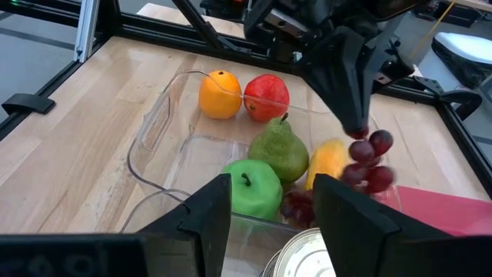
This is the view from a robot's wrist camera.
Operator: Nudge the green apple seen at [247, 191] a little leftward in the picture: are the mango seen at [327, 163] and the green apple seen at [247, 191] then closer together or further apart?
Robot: Further apart.
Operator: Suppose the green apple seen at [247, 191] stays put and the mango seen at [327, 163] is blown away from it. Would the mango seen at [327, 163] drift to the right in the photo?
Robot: Yes.
